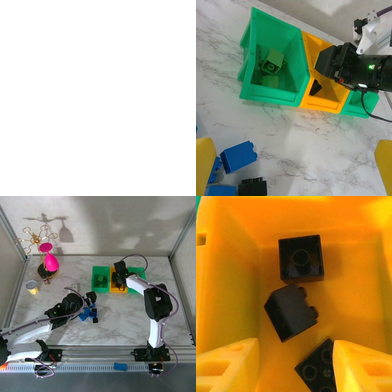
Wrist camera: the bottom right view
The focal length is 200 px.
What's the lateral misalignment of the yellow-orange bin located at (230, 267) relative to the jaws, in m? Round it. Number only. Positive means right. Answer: -0.04
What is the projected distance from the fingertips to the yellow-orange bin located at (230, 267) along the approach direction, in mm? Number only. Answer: 36
